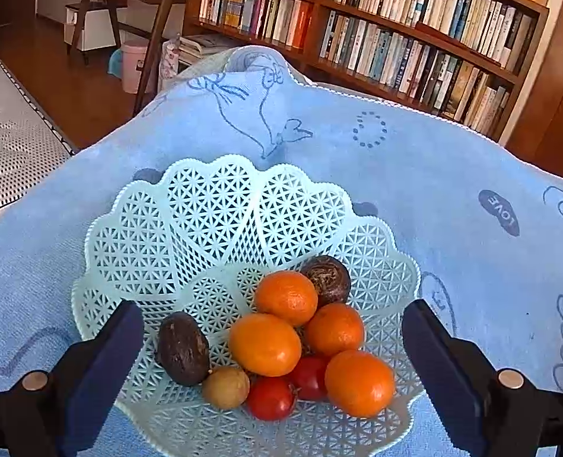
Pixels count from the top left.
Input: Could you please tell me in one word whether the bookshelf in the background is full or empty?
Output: Full
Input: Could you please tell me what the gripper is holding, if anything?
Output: Nothing at the moment
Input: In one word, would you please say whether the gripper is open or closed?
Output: Open
Input: which is nearer, the pale green lattice basket near (179, 235) or the spot at (21, 44)
Output: Closer: the pale green lattice basket near (179, 235)
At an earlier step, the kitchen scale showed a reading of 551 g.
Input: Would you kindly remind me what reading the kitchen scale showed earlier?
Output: The kitchen scale showed 551 g.
